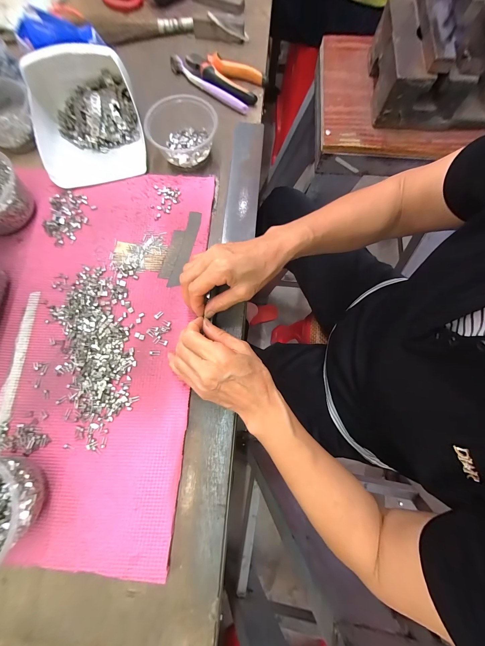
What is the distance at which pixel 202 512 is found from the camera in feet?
0.933

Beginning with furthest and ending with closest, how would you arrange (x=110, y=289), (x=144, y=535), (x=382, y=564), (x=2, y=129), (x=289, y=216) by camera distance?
(x=289, y=216)
(x=2, y=129)
(x=110, y=289)
(x=144, y=535)
(x=382, y=564)

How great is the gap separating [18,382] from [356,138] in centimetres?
67.6

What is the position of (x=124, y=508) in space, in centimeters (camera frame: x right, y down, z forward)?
(-13.6, 21.4, 27.7)

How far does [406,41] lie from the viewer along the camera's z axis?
408 mm

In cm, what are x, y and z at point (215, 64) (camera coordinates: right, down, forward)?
(-4.7, -45.3, 42.2)

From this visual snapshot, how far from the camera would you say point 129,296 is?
337 mm

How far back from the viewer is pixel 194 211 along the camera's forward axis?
368mm

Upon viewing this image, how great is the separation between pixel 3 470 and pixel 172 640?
0.254m

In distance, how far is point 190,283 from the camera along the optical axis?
0.271 meters

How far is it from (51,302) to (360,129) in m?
0.609

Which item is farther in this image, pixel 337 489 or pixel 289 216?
pixel 289 216

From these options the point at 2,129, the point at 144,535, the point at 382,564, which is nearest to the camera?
the point at 382,564

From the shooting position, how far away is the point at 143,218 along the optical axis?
367 mm

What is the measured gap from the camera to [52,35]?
391 millimetres

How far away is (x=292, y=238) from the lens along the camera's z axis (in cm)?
28.2

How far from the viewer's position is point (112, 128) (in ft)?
1.286

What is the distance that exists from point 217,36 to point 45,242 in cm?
51.1

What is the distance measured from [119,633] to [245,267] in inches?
16.43

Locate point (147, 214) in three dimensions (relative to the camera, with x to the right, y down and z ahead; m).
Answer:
(-0.145, -0.166, 0.368)

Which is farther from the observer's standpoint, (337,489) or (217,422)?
(217,422)

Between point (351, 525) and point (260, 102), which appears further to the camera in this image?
point (260, 102)

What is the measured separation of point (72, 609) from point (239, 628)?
62.7cm
